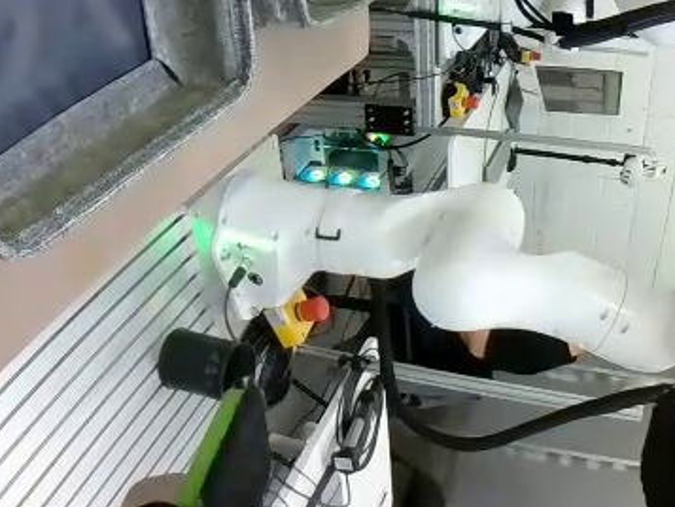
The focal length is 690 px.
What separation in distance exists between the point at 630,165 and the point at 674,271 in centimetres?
88.1

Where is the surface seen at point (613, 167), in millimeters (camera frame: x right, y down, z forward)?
(1417, -444, 3319)

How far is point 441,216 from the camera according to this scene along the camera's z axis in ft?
2.764

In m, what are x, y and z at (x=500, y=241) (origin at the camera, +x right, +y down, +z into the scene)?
(0.194, -0.014, 0.805)

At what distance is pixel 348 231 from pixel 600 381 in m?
3.006

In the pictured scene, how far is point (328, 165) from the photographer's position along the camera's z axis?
278.0cm

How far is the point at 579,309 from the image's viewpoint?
2.396ft

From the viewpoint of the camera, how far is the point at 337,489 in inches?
46.92

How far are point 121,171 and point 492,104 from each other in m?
2.134

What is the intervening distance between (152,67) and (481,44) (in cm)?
166.2

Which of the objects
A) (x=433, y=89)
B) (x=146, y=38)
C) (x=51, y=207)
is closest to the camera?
(x=51, y=207)

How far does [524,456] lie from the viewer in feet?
11.029

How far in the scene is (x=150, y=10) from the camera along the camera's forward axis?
0.508m

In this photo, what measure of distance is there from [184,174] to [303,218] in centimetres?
29.3

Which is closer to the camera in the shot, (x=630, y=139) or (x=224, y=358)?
(x=224, y=358)

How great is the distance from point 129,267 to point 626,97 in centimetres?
294.9

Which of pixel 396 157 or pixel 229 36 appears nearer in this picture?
pixel 229 36

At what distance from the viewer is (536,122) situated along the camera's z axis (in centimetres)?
317.3

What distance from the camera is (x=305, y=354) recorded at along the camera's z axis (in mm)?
1203

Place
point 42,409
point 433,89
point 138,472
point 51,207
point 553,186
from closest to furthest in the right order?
1. point 51,207
2. point 42,409
3. point 138,472
4. point 433,89
5. point 553,186

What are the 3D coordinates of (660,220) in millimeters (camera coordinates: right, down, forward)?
(1722, -173, 3382)

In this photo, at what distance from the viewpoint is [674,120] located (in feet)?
10.059

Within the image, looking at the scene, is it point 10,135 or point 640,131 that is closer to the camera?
point 10,135
